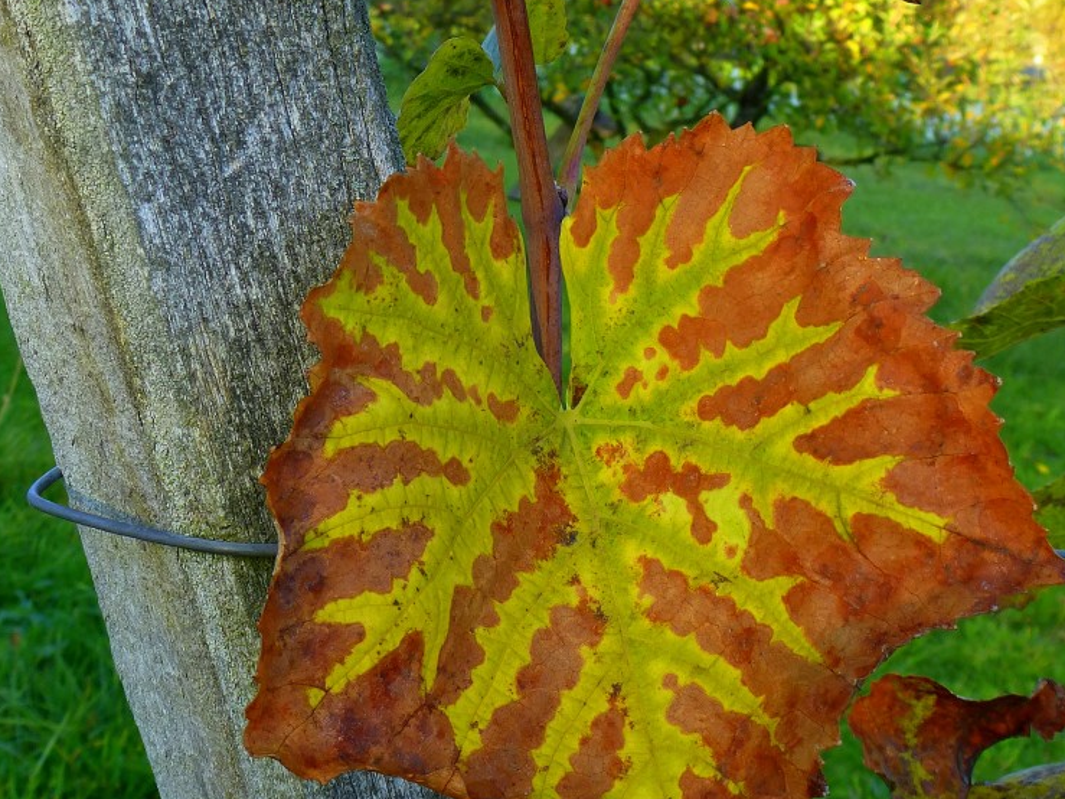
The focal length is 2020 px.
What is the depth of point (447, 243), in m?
0.361
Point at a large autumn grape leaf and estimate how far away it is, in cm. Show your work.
Position in the image: (624, 519)
Opposite edges: (453, 791), (838, 176)
Apparent size = sqrt((838 - 453)^2 + (791 - 176)^2) = 726 px
Real size: about 12.9 cm
Distance = focal length * real size / apparent size = 2020 * 12.9 / 726 = 35.9 cm
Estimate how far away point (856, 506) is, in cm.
35.7
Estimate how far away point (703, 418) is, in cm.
36.7
